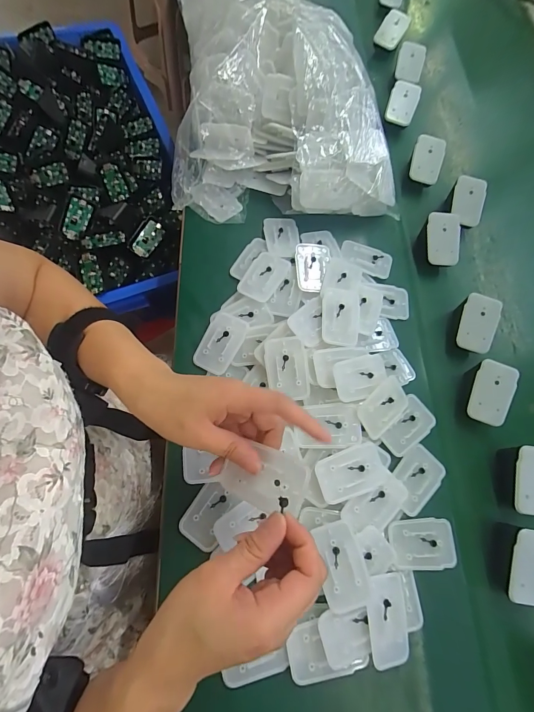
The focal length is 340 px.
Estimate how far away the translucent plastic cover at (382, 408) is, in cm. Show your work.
Endpoints: (363, 427), (402, 388)
Real span ≈ 6.0 cm
Span in the image = √((402 - 363)² + (427 - 388)²) = 55 px
Depth = focal length × real span / span in the image = 340 × 6.0 / 55 = 37.1 cm
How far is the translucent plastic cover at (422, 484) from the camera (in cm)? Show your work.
Endpoints: (441, 463), (403, 511)
Real span ≈ 6.6 cm
Span in the image = √((441 - 403)² + (511 - 463)²) = 61 px
Depth = focal length × real span / span in the image = 340 × 6.6 / 61 = 36.8 cm
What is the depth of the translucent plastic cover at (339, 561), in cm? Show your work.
Endpoints: (328, 523), (353, 610)
Real span ≈ 8.4 cm
Span in the image = √((353 - 328)² + (610 - 523)²) = 91 px
Depth = focal length × real span / span in the image = 340 × 8.4 / 91 = 31.4 cm
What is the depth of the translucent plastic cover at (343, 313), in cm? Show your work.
Endpoints: (341, 288), (340, 346)
Real span ≈ 6.7 cm
Span in the image = √((341 - 340)² + (346 - 288)²) = 58 px
Depth = focal length × real span / span in the image = 340 × 6.7 / 58 = 39.3 cm
